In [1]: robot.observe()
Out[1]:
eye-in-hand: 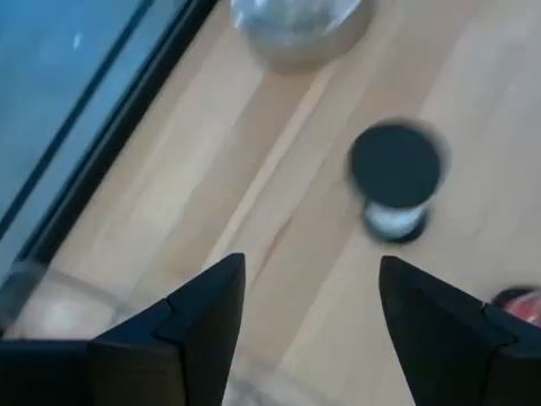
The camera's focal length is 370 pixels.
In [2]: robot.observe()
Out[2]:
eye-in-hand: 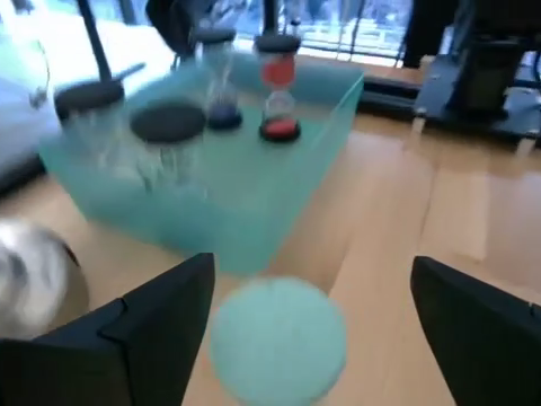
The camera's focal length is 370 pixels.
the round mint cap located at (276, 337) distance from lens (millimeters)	114
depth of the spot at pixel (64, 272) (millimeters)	219
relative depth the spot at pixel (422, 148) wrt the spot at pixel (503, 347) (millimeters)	314
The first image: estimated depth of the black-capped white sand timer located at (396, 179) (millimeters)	173
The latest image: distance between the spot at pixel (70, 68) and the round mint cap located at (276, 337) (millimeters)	3462
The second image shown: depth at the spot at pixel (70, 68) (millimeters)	2961
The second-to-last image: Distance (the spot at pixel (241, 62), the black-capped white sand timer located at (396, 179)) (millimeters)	236
